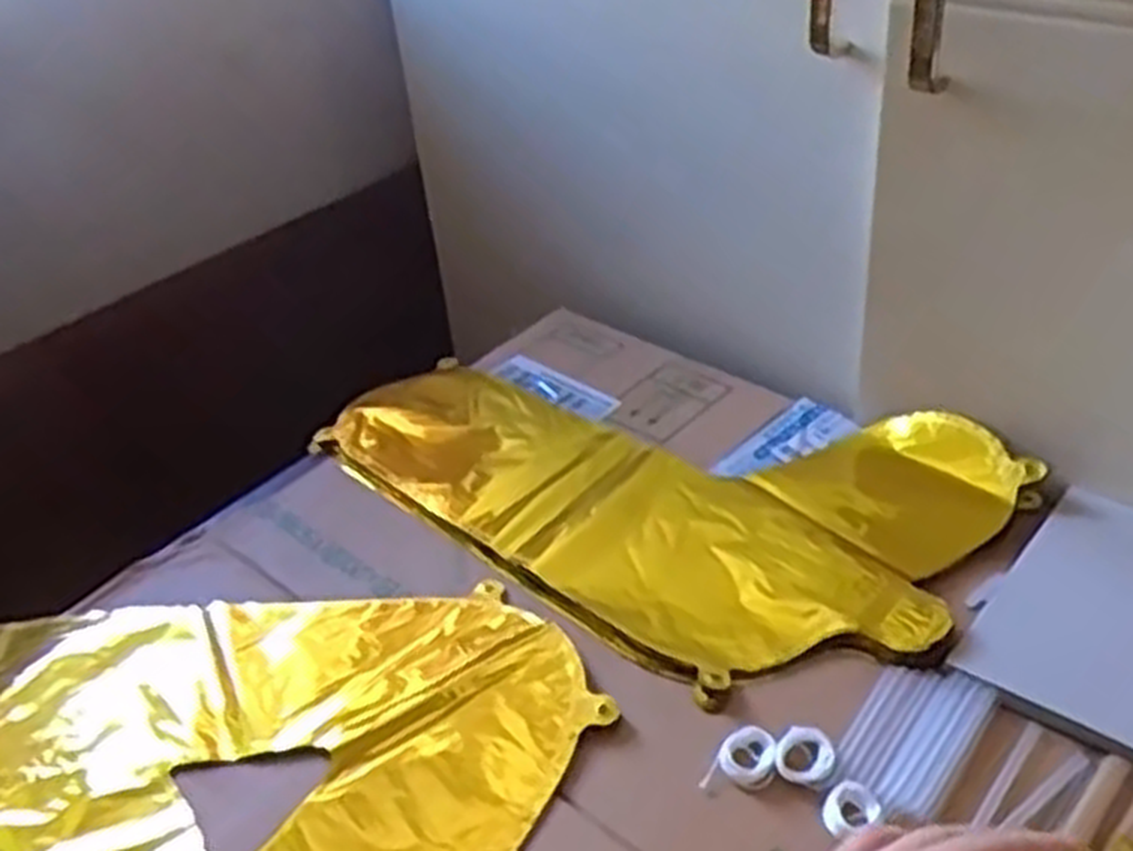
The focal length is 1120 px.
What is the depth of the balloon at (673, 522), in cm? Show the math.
Opposite edges: (317, 432), (1034, 504)
True size ≈ 43.5 cm
Size in pixels = √((1034 - 317)² + (504 - 432)²) = 721 px
Distance from the camera = focal length · true size / size in pixels = 1120 · 43.5 / 721 = 67.6 cm
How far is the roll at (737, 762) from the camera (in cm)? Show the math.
Opposite edges: (701, 778), (772, 778)
True size ≈ 3.2 cm
Size in pixels = 772 - 701 = 71 px
Distance from the camera = focal length · true size / size in pixels = 1120 · 3.2 / 71 = 50.5 cm
